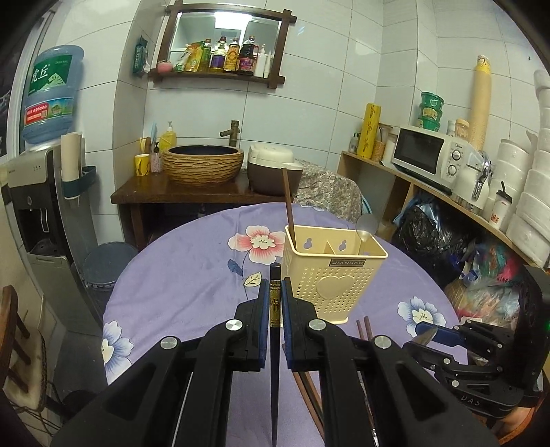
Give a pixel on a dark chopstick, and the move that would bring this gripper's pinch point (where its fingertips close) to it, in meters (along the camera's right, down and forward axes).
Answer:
[275, 346], offset (0.000, 0.034, -0.018)

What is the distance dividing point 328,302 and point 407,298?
0.837 ft

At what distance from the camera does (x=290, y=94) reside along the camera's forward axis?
1077mm

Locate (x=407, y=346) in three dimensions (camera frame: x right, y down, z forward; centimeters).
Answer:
(12.1, 10.6, 14.4)

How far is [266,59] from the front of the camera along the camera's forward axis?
0.884 meters

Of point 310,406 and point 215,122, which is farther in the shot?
point 215,122

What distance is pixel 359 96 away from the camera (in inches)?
45.75

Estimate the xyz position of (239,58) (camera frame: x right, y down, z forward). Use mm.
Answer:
(-187, -896, 816)

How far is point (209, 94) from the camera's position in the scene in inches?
37.82

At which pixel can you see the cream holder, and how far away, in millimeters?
[336,275], 271 millimeters

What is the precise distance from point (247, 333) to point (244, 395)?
0.732 feet

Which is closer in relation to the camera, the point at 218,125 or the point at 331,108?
the point at 218,125

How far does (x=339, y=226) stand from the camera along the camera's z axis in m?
0.664

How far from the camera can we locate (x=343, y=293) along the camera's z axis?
29.8 cm

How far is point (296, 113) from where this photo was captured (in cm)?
114.9

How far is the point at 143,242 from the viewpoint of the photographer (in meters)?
0.824

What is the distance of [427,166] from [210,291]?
1.050 meters

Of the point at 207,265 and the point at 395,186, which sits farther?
the point at 395,186

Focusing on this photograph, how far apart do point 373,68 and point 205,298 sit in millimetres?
1690
